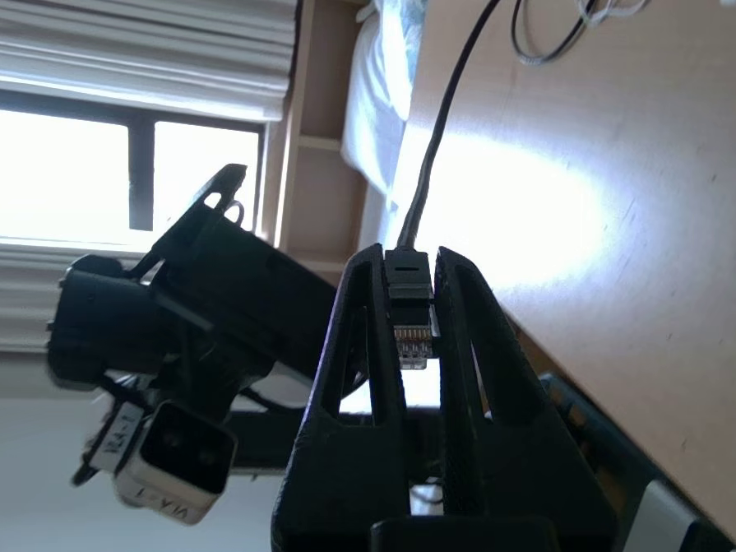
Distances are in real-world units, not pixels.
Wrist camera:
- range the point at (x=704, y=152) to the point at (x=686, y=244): 6.8cm
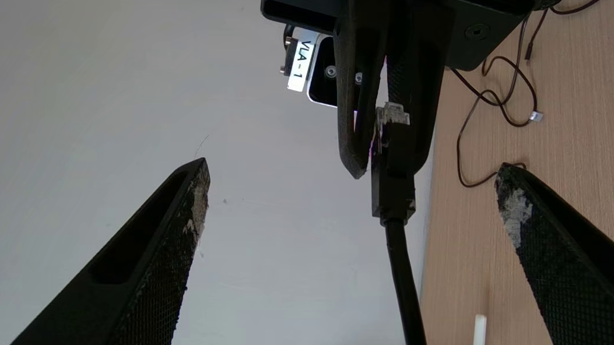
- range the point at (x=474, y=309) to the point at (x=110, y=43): 61.5cm
